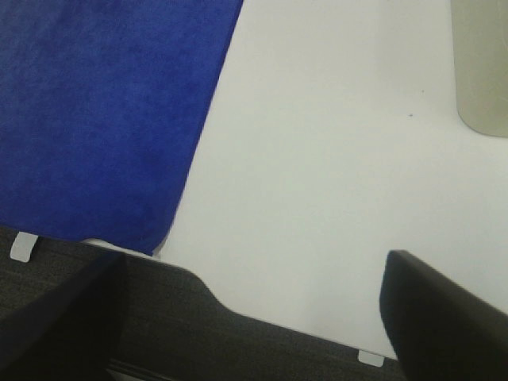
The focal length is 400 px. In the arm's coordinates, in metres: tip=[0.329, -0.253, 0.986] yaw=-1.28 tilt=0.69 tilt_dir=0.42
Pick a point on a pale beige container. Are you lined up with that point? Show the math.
Pale beige container: pixel (482, 67)
Spot straight below the gripper: (276, 299)
Offset right in the picture ≈ 0.191 m
Offset up in the picture ≈ 0.200 m
Picture right, in the arm's axes = (cos(yaw), sin(yaw)) = (cos(-1.28), sin(-1.28)) = (0.287, -0.958)
Picture up, in the arm's axes = (-sin(yaw), cos(yaw)) = (0.958, 0.287)
Move = offset right · picture right + offset up · picture up = 0.191 · (0.287, -0.958) + 0.200 · (0.958, 0.287) = (0.246, -0.126) m
New position = tip + move = (0.329, -0.253) + (0.246, -0.126) = (0.575, -0.379) m
Length of the move = √(0.246² + (-0.126)²) = 0.276 m
Lined up (within 0.02 m)? 0.276 ≥ 0.02, so no
